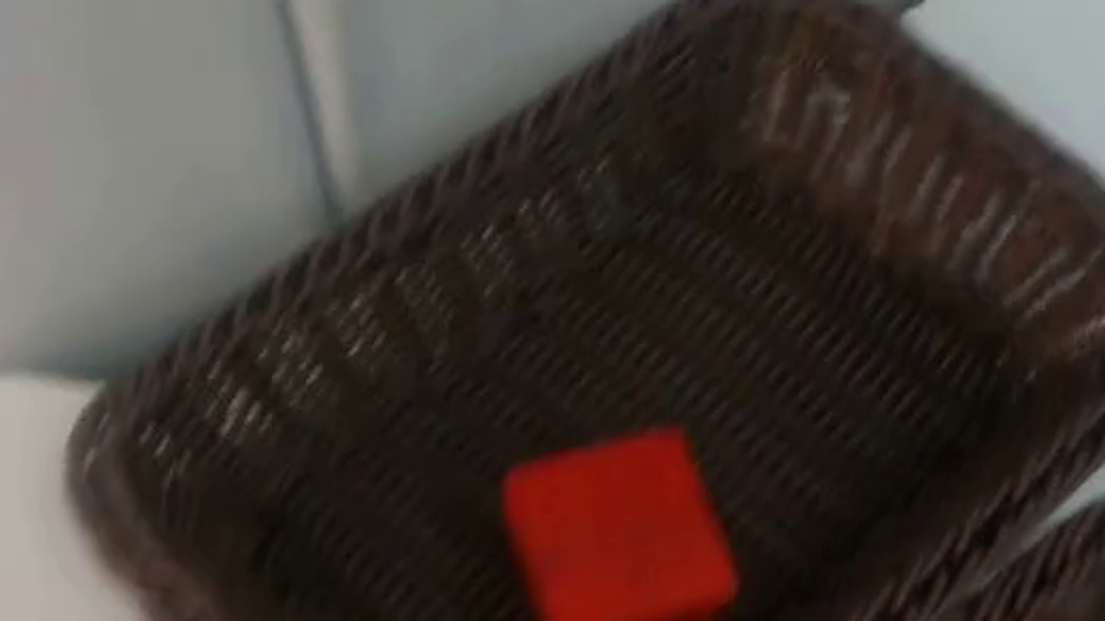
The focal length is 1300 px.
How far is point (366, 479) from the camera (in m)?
0.403
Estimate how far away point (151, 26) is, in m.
0.348
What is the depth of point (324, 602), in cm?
38.6
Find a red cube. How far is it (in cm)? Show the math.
Position in the image: (619, 543)
Endpoints: (524, 571), (712, 512)
Size in pixels = sqrt((712 - 524)^2 + (571 - 512)^2) = 197 px
True size ≈ 5.2 cm
Distance from the camera = focal length * true size / size in pixels = 1300 * 5.2 / 197 = 34.3 cm
